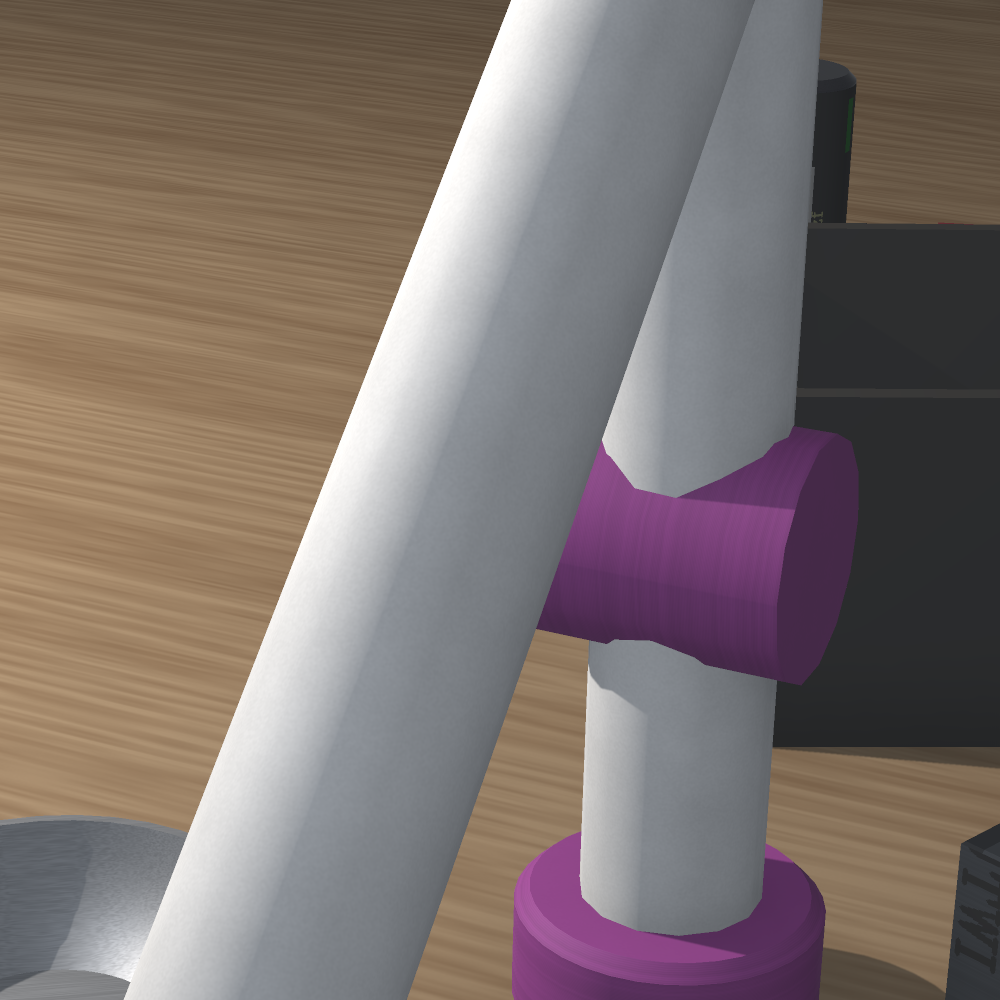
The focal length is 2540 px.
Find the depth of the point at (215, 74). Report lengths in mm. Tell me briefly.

Estimated at 1740 millimeters.

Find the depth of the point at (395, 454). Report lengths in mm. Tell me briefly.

Estimated at 478 millimeters.

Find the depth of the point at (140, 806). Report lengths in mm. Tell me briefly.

Estimated at 777 millimeters.

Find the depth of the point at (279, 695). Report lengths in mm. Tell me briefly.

Estimated at 464 millimeters.

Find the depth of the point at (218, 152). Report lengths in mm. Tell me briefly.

Estimated at 1538 millimeters.

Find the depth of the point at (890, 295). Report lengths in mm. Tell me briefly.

Estimated at 970 millimeters.

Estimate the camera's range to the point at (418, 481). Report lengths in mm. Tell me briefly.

I'd say 474 millimeters.

